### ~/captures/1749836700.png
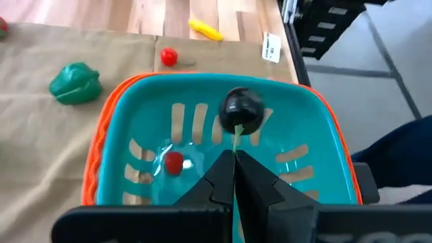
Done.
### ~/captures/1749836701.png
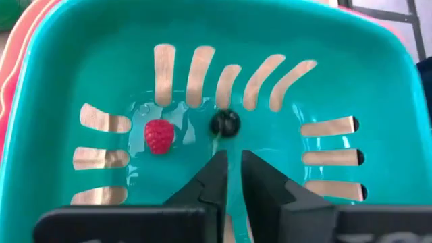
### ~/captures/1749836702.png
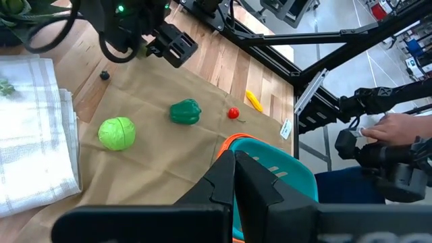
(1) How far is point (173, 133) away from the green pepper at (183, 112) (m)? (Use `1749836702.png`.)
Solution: 0.044 m
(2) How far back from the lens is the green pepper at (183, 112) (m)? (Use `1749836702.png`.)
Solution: 0.393 m
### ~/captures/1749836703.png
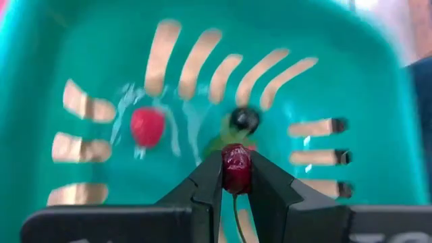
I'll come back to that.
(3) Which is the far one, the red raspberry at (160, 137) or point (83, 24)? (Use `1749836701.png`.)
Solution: The red raspberry at (160, 137)
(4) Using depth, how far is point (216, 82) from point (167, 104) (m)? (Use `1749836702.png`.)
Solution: 0.149 m
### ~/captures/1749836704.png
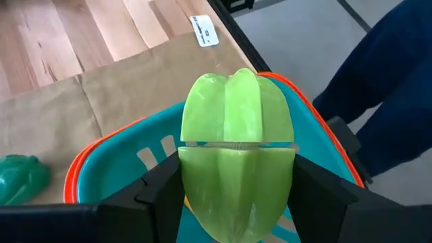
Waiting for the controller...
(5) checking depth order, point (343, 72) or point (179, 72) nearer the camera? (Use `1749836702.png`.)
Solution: Point (179, 72)
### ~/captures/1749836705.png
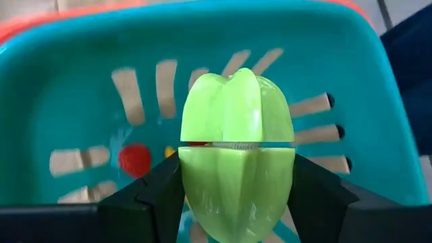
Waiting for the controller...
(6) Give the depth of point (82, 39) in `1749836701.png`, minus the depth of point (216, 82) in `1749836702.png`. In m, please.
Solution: -0.415 m
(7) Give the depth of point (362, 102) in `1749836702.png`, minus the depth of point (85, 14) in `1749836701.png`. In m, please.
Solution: 0.645 m
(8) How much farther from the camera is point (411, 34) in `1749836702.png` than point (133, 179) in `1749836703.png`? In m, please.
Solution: 4.868 m
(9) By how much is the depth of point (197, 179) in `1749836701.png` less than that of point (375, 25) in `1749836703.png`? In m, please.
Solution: 0.057 m
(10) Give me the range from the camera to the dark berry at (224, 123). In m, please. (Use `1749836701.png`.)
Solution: 0.194 m
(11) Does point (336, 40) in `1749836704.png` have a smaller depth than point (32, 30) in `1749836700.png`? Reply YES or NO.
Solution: NO
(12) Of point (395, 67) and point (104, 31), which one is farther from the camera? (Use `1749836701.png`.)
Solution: Point (395, 67)
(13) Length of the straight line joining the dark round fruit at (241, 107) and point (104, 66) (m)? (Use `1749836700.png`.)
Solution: 0.280 m
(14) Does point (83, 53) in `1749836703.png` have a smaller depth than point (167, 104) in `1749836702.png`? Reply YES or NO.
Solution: YES
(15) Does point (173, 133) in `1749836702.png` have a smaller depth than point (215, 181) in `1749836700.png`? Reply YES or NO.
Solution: NO
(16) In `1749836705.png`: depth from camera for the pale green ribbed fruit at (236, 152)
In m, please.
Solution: 0.080 m
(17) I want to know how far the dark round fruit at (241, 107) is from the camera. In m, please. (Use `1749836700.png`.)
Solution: 0.103 m
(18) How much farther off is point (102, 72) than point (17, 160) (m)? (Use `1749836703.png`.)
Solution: 0.052 m
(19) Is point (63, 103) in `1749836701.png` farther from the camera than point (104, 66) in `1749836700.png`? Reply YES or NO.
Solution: NO
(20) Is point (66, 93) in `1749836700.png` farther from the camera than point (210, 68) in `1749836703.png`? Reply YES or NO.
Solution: YES
